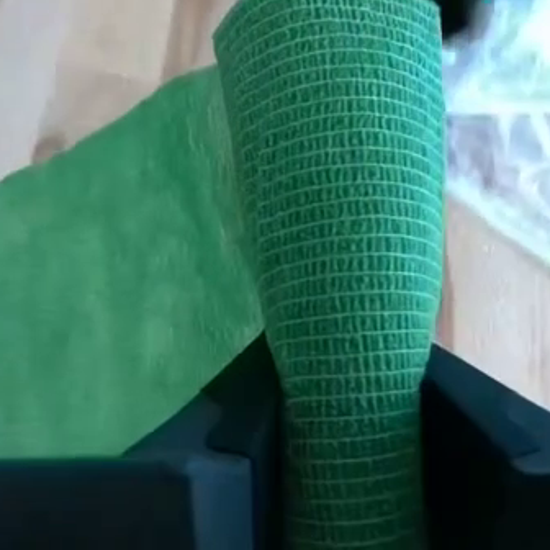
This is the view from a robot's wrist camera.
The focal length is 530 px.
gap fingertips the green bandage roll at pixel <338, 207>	4.0 cm
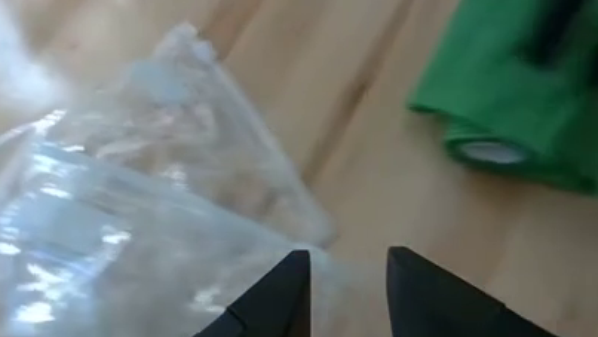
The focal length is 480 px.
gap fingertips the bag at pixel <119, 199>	18.1 cm
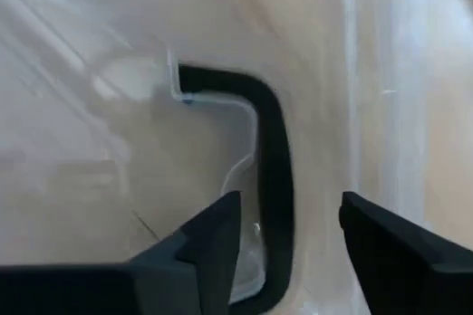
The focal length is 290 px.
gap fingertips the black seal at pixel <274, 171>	2.4 cm
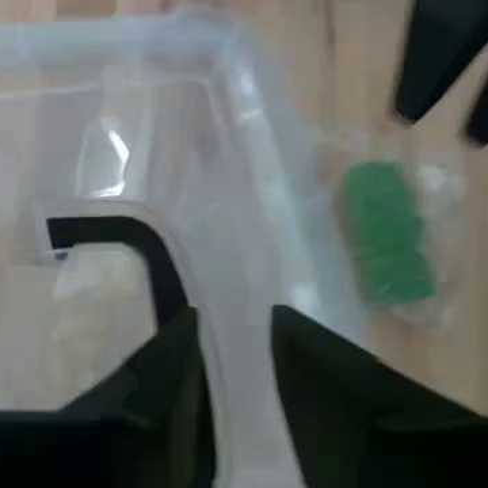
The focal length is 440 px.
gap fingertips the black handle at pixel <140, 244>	20.2 cm
